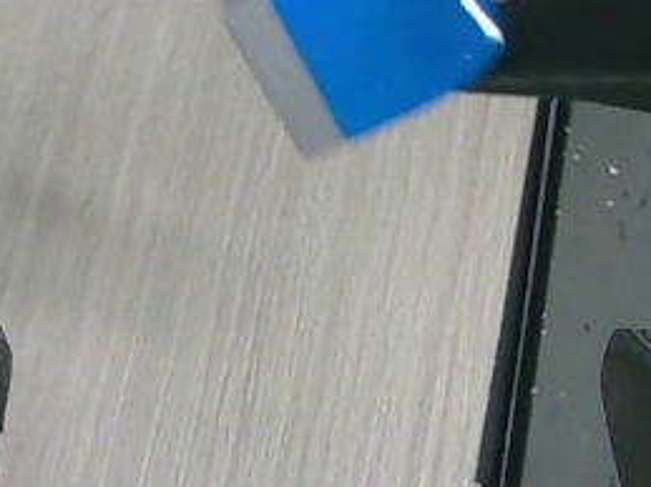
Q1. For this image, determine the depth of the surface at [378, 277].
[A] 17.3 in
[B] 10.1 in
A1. [A]

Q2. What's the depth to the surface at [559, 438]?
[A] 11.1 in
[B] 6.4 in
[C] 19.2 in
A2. [C]

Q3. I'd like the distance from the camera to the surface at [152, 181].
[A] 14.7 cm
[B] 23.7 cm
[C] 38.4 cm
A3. [C]

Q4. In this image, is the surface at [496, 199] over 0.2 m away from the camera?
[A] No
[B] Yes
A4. [B]

